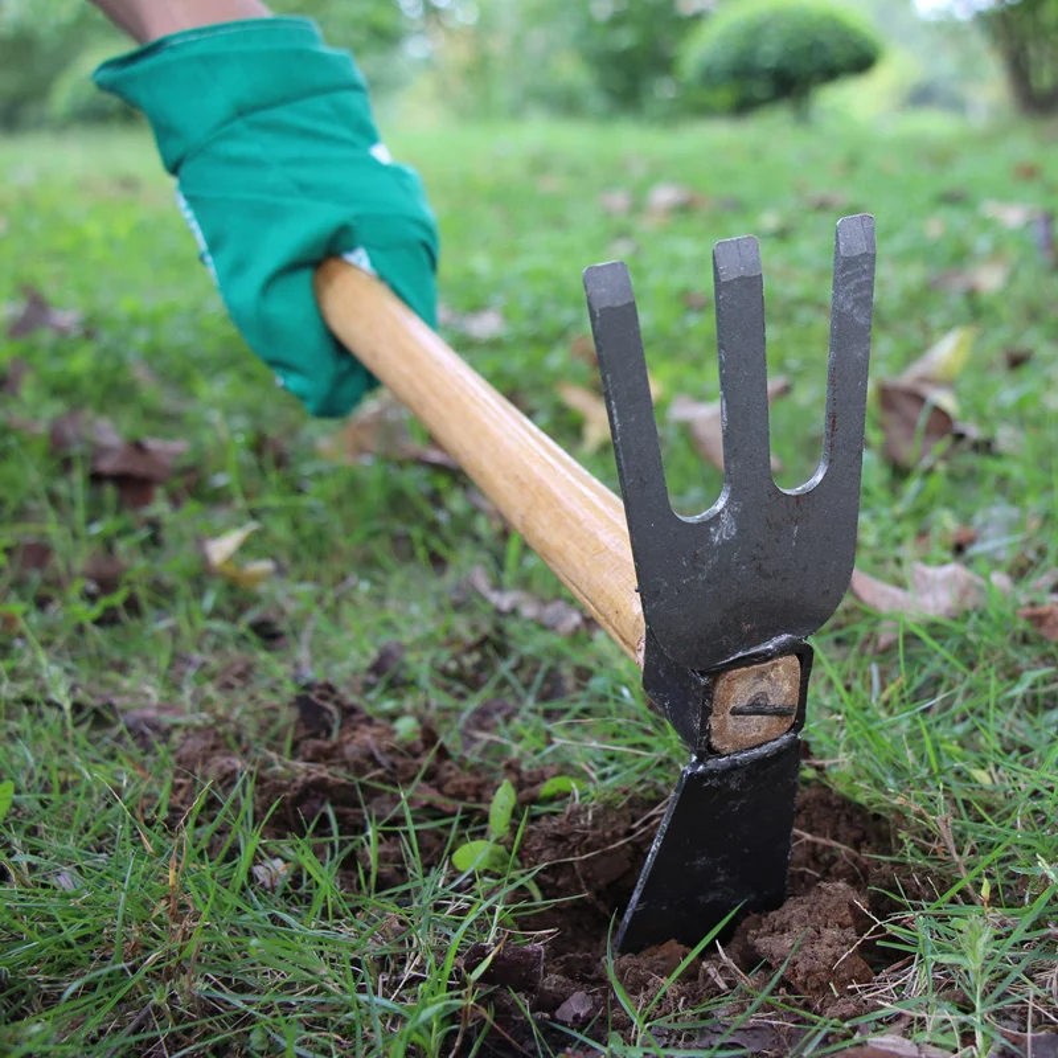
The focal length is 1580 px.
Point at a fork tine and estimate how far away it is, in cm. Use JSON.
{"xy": [849, 353], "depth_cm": 49.6}
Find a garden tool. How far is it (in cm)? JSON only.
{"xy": [665, 560], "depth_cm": 48.8}
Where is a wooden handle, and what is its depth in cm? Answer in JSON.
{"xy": [495, 448], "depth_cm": 60.0}
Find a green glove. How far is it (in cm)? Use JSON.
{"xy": [281, 185], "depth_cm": 74.9}
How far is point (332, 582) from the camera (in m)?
0.80
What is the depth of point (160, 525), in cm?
86.0
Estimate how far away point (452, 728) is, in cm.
65.8
